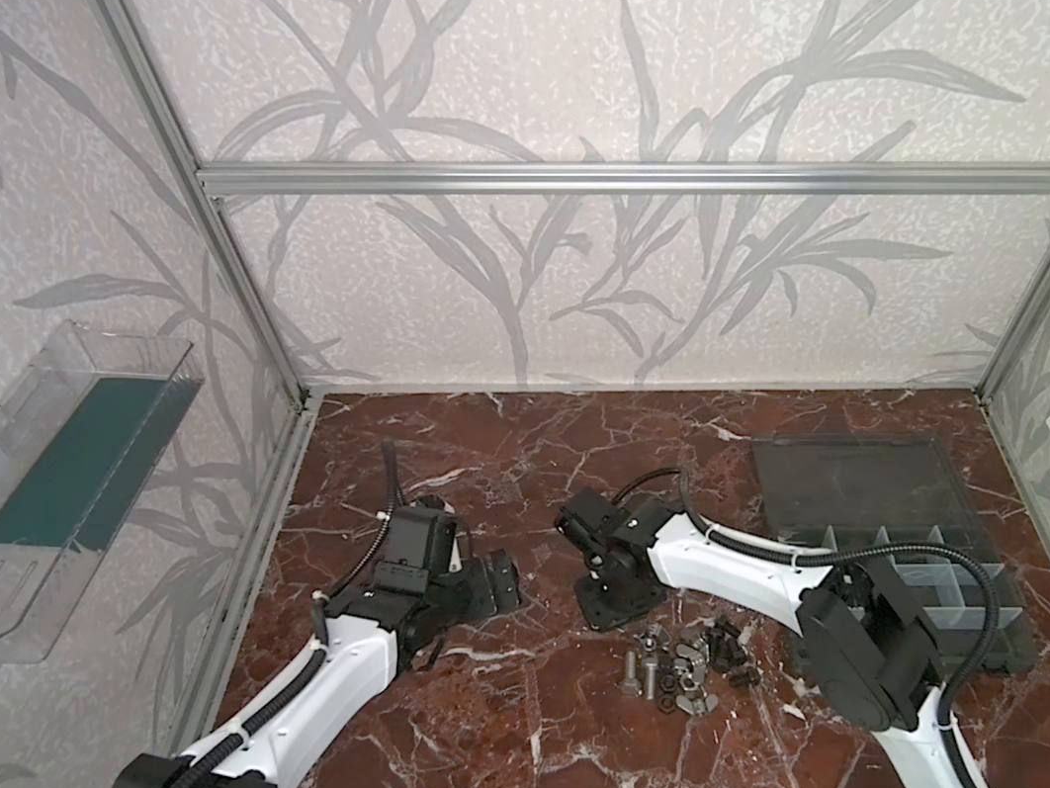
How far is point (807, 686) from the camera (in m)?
0.912
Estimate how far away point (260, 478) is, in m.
1.179
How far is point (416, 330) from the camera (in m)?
1.190
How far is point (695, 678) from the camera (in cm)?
90.1
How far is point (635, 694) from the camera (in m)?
0.901
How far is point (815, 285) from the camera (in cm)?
112.7
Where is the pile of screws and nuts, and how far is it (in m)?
(682, 670), 0.912 m
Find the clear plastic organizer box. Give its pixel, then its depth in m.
(841, 494), 1.104 m
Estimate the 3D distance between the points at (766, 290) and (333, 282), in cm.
66.6
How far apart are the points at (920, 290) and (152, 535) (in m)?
1.138
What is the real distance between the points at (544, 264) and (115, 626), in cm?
72.3
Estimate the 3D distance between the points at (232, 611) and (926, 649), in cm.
88.8
